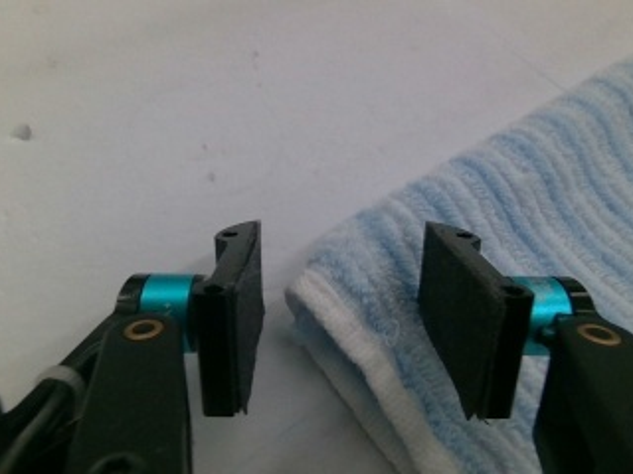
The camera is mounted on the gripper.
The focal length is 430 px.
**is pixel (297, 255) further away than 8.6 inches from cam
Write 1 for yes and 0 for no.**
0

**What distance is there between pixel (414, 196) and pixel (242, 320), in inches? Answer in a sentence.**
The distance is about 2.2 inches.

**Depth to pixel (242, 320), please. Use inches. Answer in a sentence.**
The camera is 2.9 inches from pixel (242, 320).

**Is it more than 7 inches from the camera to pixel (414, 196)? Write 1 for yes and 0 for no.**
0

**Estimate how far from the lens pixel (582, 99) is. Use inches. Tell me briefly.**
Somewhere near 5.7 inches.

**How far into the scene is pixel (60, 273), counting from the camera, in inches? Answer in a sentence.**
Pixel (60, 273) sits about 4.1 inches away.

